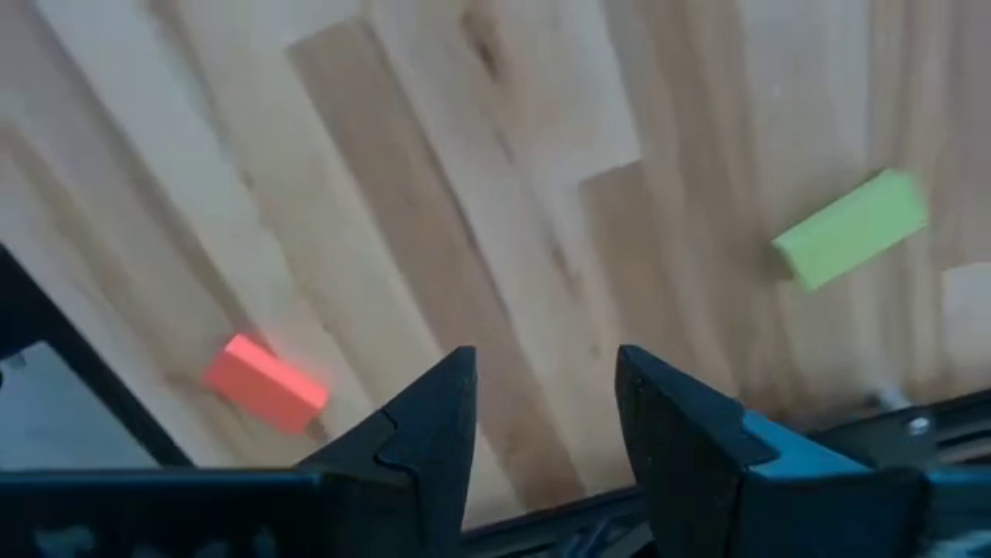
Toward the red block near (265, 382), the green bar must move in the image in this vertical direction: down.
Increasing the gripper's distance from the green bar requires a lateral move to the left.
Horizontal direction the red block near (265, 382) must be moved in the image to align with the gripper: right.
